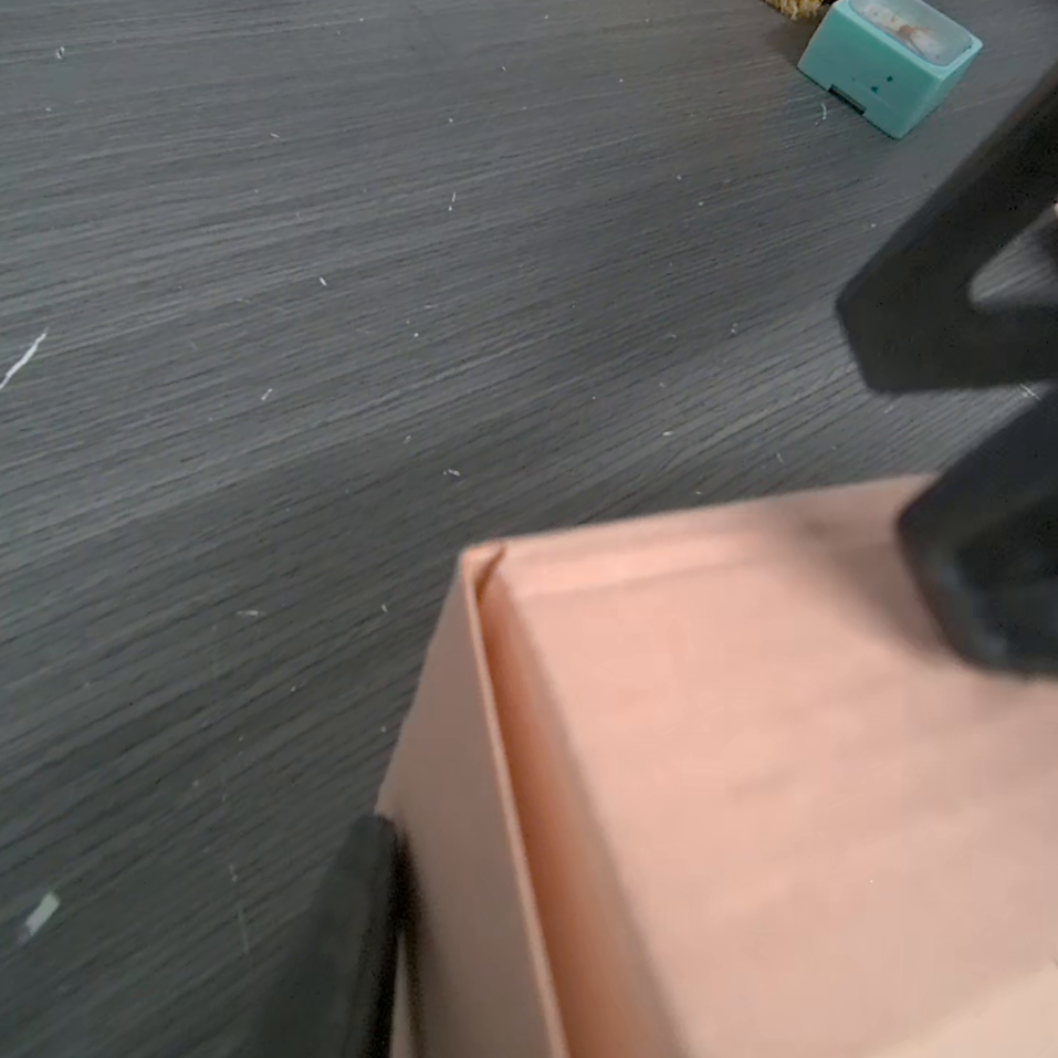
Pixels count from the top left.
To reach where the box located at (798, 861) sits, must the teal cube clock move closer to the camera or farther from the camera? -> closer
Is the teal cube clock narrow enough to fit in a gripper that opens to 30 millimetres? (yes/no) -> no
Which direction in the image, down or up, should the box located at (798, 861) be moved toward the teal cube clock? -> up
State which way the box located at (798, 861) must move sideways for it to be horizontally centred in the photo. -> left
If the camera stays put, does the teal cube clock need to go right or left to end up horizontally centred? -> left
